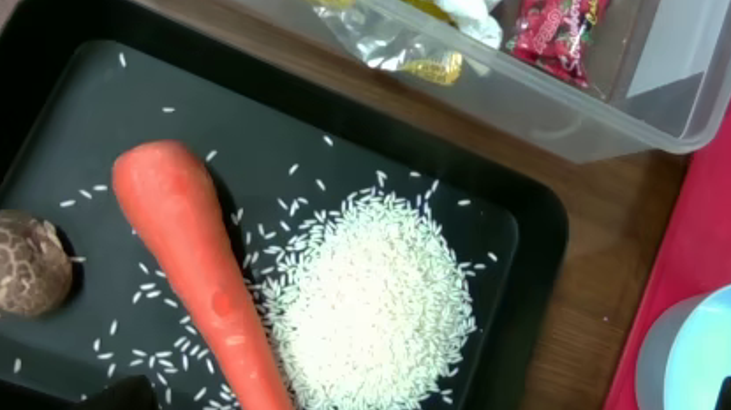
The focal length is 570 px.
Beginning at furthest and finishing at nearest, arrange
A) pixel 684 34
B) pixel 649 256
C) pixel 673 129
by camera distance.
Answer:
pixel 649 256 > pixel 684 34 > pixel 673 129

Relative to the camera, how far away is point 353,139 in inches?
12.07

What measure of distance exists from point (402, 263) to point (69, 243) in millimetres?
159

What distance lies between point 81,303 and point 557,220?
0.231 metres

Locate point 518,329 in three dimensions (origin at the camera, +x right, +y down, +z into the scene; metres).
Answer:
(0.079, 0.064, 0.287)

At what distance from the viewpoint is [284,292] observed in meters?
0.294

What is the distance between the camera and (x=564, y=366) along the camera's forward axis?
0.312m

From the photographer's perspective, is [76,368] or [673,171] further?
[673,171]

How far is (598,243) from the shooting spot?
0.323 metres

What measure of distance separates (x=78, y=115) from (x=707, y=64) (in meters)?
0.301

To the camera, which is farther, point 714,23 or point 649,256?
point 649,256

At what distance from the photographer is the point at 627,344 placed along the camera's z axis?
0.315m

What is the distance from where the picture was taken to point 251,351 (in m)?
0.268

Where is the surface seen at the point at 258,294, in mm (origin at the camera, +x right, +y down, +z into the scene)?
(-52, 45, 293)

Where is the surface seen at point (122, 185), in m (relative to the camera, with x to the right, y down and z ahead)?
(-0.103, -0.008, 0.259)

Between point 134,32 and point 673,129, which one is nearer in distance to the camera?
point 673,129

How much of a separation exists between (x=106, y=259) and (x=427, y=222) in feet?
0.515

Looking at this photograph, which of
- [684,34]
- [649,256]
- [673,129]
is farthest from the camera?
[649,256]

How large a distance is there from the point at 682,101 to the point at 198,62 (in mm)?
236

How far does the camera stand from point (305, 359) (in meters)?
0.291

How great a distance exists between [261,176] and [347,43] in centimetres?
8.1

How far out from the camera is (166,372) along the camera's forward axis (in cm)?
28.4

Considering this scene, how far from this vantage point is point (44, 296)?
26.4 cm
